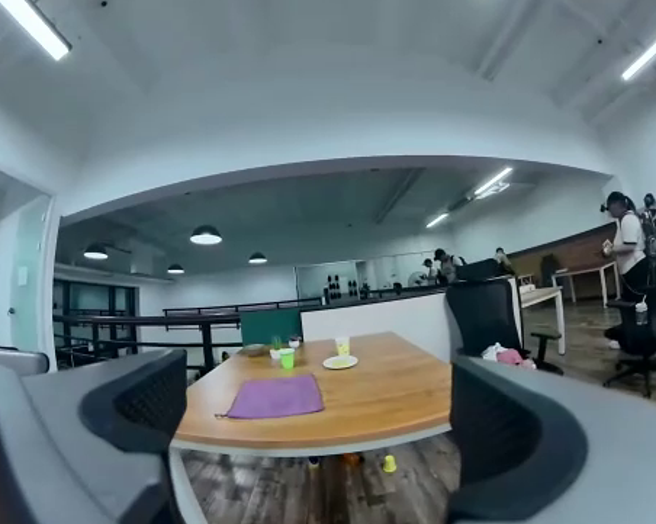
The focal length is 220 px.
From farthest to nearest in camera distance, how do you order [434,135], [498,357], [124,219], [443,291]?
1. [124,219]
2. [434,135]
3. [443,291]
4. [498,357]

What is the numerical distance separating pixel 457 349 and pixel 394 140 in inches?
70.33

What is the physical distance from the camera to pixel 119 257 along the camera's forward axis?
3904mm

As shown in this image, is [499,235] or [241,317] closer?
[241,317]

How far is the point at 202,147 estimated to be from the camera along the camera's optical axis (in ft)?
5.534

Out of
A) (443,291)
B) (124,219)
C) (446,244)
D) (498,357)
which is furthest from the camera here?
(446,244)

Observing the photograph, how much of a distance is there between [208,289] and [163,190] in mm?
5107

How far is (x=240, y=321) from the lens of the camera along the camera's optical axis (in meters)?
1.489

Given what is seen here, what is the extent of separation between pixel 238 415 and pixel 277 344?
583 millimetres

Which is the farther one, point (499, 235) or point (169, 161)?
point (499, 235)

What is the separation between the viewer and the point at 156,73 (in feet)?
5.178

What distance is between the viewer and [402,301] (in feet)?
4.933

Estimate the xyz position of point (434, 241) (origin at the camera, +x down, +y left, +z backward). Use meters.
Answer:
(-0.578, -3.150, -6.094)

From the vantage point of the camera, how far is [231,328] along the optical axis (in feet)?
19.912

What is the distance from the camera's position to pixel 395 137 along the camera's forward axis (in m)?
1.770

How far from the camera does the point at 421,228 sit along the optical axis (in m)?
6.133

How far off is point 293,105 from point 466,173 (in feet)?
13.476

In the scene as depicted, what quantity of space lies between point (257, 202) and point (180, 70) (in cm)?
299.9

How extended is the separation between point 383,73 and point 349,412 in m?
2.843

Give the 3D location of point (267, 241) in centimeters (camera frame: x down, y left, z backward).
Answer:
(-58.4, 174.5, -615.7)

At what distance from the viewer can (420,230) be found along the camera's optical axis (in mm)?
6137

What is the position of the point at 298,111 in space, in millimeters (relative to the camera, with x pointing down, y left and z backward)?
(-1408, 268, -1765)

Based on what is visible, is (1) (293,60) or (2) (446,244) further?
(2) (446,244)
